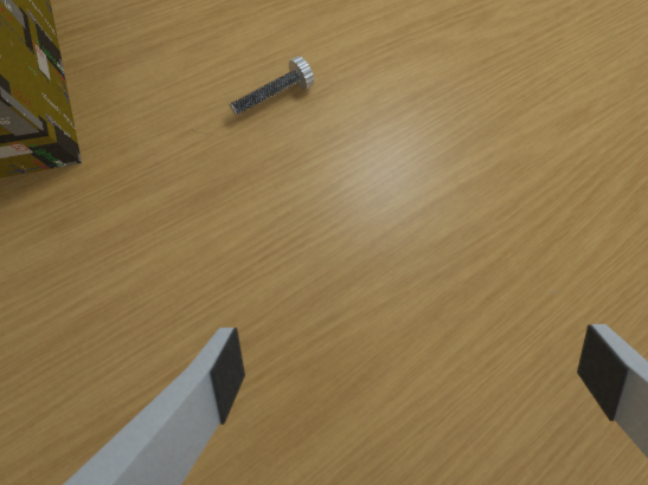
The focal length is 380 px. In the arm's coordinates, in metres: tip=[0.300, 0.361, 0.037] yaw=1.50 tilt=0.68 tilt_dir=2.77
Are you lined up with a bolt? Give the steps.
Bolt: pixel (288, 81)
Spot straight below the gripper: (350, 340)
Gap right in the image ≈ -0.041 m
Gap up in the image ≈ 0.151 m
Image right, in the arm's axes = (cos(yaw), sin(yaw)) = (cos(1.50), sin(1.50)) = (0.071, 0.997)
Image up, in the arm's axes = (-sin(yaw), cos(yaw)) = (-0.997, 0.071)
Move = gap right × image right + gap up × image up = -0.041 × (0.071, 0.997) + 0.151 × (-0.997, 0.071) = (-0.153, -0.030) m
New position = tip + move = (0.300, 0.361) + (-0.153, -0.030) = (0.147, 0.331) m
Distance to move = √((-0.153)² + (-0.030)²) = 0.156 m
Lined up (within 0.02 m)? 0.156 ≥ 0.02, so no
